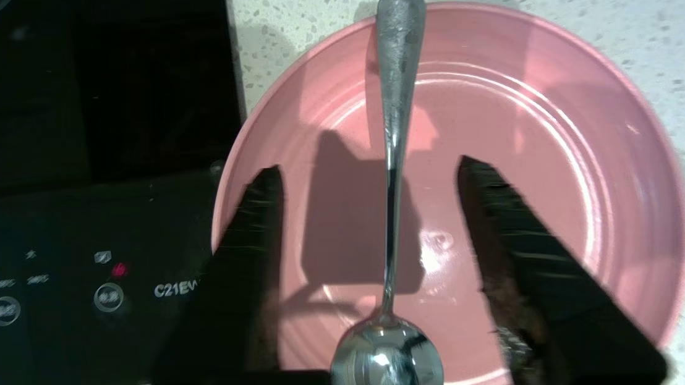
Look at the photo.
Camera distance of the black induction hob at (67,156)?
1: 32 cm 2: 18 cm 3: 10 cm 4: 6 cm
2: 18 cm
What depth does the camera see the spot at pixel (29,203) at?
1: 9 cm 2: 3 cm 3: 18 cm 4: 5 cm
3: 18 cm
Not the pixel distance, the real one: how far is the black induction hob at (67,156) from the spot at pixel (203,29)?
1: 6 cm 2: 8 cm
2: 8 cm
Could you estimate how far the spot at pixel (374,169) is from the camera?
1: 10 cm 2: 34 cm 3: 63 cm 4: 19 cm
4: 19 cm
Tell me how far into the scene the spot at pixel (81,358) sits, measured from the camera.
1: 39 cm 2: 18 cm
2: 18 cm
Find the depth of the spot at pixel (203,29).
1: 18 cm 2: 38 cm
1: 18 cm
